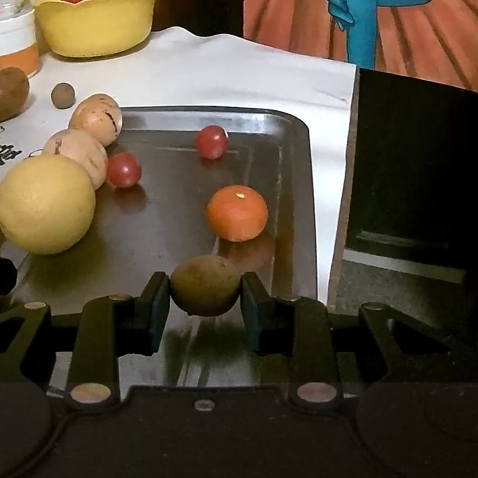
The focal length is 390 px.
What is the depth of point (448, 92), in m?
0.747
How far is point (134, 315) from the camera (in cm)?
10.0
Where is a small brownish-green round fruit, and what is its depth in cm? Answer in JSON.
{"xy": [204, 285], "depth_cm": 13.3}
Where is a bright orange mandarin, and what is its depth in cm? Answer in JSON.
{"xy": [236, 212], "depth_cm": 20.6}
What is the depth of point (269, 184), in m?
0.264
